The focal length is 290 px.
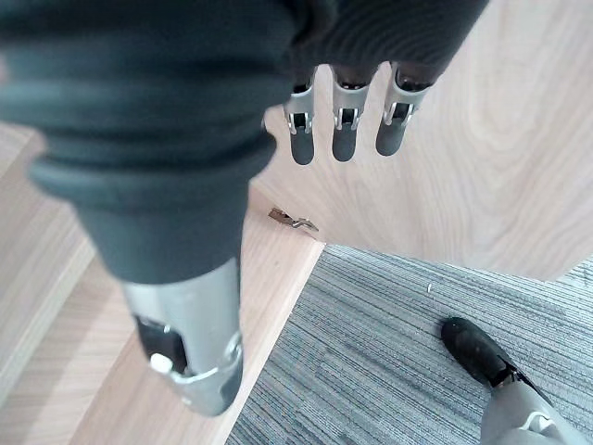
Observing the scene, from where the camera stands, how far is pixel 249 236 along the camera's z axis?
0.625m

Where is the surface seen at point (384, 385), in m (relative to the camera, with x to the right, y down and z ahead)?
(0.194, 0.281, 0.556)

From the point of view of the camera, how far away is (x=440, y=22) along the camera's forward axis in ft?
0.207

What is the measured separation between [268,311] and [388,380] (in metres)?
0.271

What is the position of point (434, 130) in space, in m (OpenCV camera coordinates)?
(0.110, -0.077, 0.213)

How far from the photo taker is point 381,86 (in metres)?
0.197

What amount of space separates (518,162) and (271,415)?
1.984 ft

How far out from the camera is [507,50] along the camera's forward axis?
139 millimetres

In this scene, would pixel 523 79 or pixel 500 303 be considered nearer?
pixel 523 79

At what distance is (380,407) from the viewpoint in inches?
21.42

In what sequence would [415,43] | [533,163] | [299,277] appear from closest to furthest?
[415,43] → [533,163] → [299,277]

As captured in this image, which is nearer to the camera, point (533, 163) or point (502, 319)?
point (533, 163)

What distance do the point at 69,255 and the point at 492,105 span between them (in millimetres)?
342

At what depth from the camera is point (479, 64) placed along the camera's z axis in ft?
0.499

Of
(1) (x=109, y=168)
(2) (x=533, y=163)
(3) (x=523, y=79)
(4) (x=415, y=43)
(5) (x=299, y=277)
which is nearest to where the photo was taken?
(1) (x=109, y=168)

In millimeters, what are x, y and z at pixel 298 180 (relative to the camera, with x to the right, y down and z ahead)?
(25, -85, 441)

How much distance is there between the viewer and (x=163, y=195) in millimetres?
51

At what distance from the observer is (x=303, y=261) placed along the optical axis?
69.4cm

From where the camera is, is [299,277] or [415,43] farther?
[299,277]

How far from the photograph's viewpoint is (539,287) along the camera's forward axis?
20.95 inches

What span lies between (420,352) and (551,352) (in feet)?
0.663

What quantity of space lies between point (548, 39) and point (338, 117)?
0.311 feet

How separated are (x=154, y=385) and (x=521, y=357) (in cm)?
67.8
